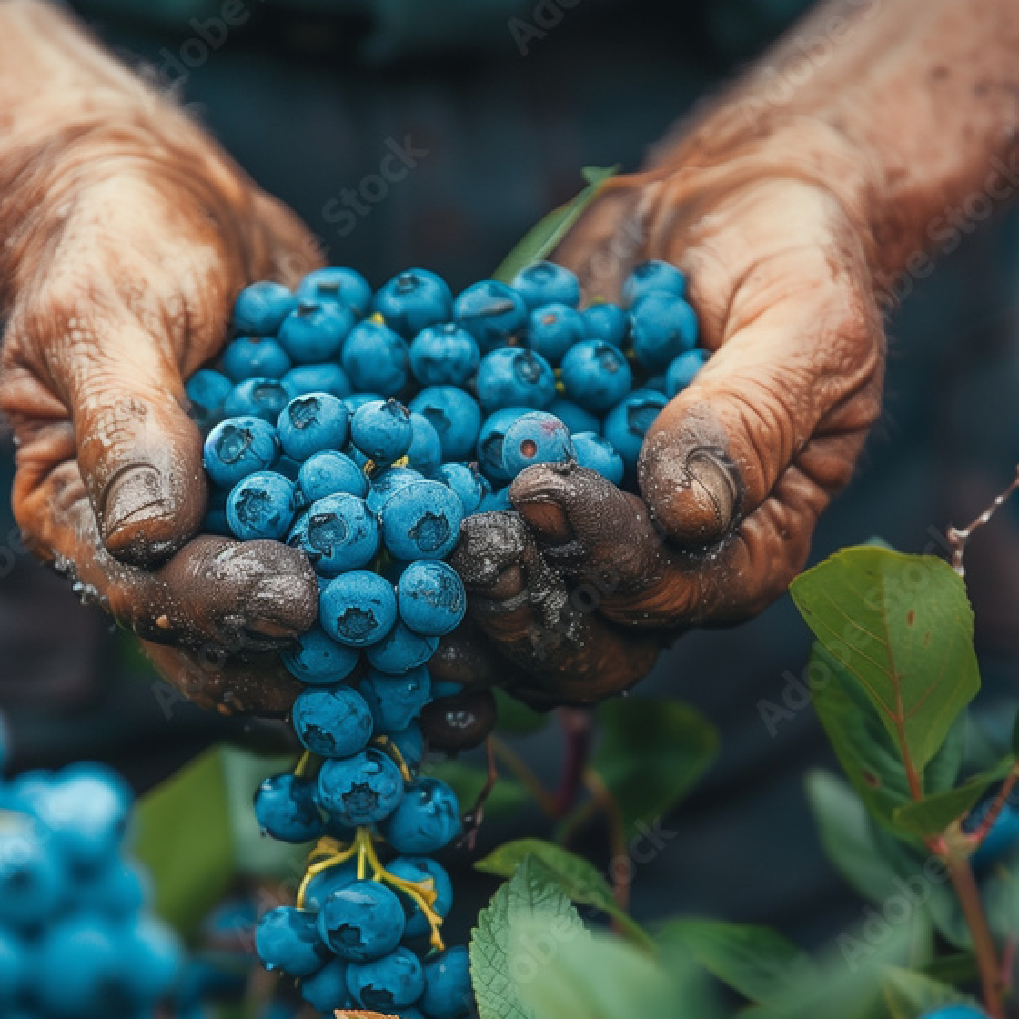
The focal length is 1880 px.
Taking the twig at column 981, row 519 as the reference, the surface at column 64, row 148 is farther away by 14cm.
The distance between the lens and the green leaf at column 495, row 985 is 37cm.
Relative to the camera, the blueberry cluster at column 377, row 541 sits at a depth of 39cm.
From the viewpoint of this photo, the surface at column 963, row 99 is 59cm away.
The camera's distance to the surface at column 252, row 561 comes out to 39cm.
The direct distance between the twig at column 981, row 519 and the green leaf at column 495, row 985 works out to 14cm.
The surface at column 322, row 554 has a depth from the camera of 39cm.
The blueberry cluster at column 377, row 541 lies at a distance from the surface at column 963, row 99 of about 31cm.
